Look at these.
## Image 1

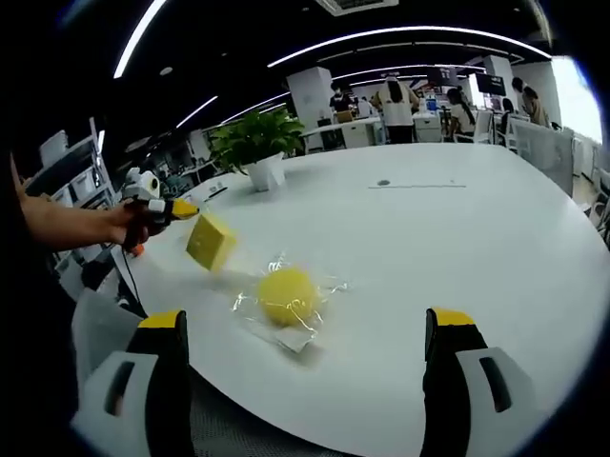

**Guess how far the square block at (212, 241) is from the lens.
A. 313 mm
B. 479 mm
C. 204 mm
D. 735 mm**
A.

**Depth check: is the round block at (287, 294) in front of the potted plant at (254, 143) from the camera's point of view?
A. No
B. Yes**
B.

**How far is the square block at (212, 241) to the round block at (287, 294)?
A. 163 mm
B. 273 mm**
A.

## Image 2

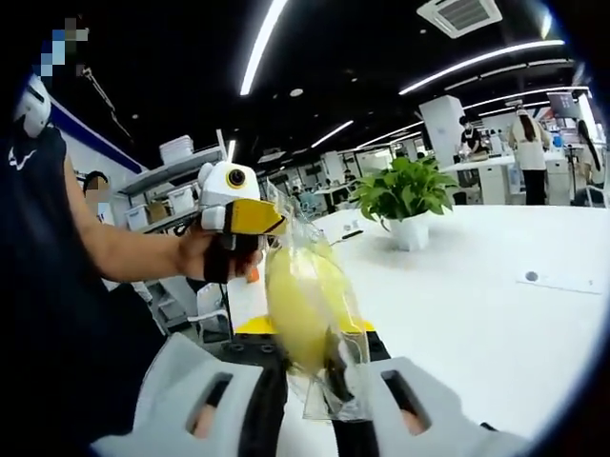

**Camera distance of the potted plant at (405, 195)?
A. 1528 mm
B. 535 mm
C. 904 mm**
B.

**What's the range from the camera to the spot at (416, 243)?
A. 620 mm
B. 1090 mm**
A.

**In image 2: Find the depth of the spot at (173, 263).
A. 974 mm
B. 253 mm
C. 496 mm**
B.

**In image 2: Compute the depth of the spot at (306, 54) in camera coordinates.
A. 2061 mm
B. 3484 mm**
A.

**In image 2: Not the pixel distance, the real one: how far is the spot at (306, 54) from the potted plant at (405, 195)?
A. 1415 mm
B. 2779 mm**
B.

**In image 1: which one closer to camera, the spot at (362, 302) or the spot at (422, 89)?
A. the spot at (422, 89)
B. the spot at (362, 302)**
B.

